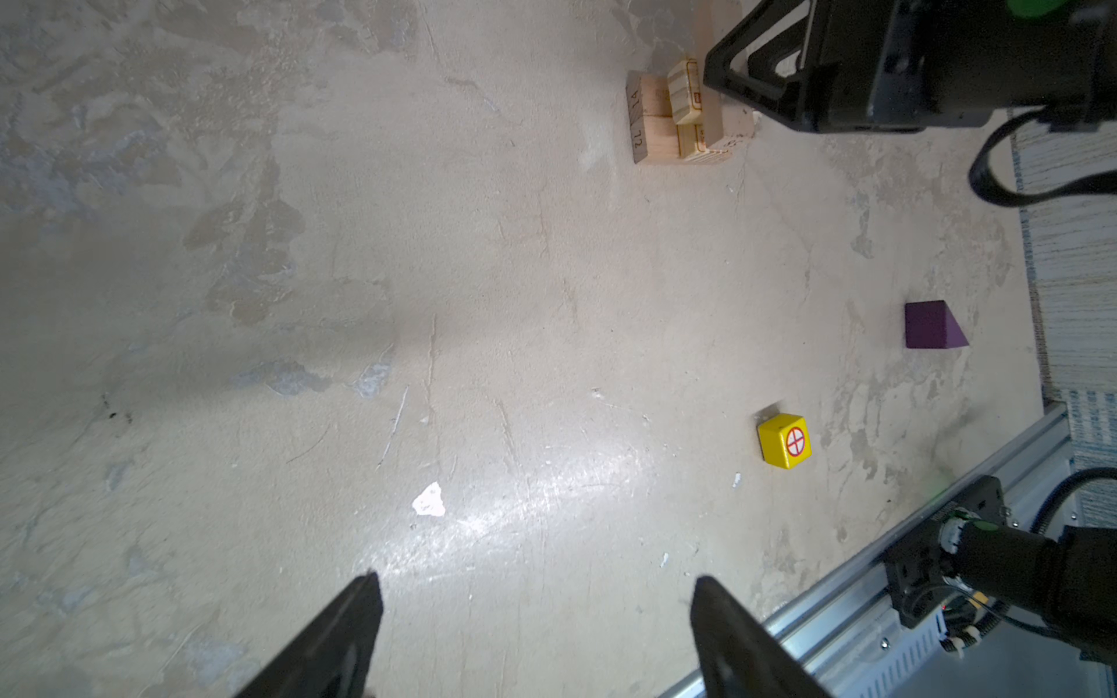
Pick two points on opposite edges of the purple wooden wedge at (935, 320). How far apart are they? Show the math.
Physical span: about 4.2 cm
Opposite edges: (935, 301), (936, 349)
Span in the image = sqrt((936 - 935)^2 + (349 - 301)^2) = 48 px
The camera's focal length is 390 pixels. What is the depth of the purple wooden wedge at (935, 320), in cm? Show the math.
Depth = focal length * physical span / span in the image = 390 * 4.2 / 48 = 34.1 cm
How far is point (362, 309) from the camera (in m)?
0.20
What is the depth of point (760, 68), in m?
0.22
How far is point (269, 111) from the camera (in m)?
0.19
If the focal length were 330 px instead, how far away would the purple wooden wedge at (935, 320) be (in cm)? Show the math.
Depth = focal length * physical span / span in the image = 330 * 4.2 / 48 = 28.9 cm
